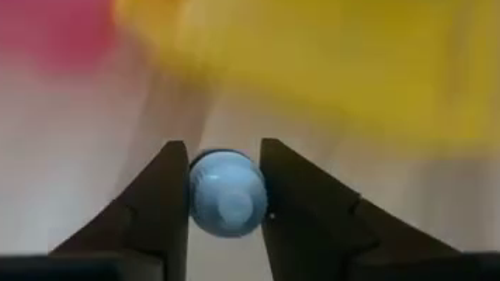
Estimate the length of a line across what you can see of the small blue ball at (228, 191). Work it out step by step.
True size ≈ 1.8 cm
Endpoints: (228, 149), (228, 238)
Size in the image = 238 - 149 = 89 px
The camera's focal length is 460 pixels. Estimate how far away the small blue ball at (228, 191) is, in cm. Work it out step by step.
Distance from the camera = focal length · true size / size in the image = 460 · 1.8 / 89 = 9.3 cm
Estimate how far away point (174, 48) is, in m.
0.158
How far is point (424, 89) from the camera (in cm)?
21.1
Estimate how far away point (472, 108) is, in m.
0.179
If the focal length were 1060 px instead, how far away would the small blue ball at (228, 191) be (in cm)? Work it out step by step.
Distance from the camera = focal length · true size / size in the image = 1060 · 1.8 / 89 = 21.4 cm
